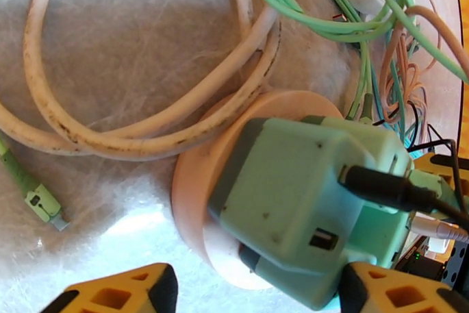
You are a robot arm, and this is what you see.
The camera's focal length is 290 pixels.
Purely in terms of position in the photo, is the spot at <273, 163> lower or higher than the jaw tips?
higher
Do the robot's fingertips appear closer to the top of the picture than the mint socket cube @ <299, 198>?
no
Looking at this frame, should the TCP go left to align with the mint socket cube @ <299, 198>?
no
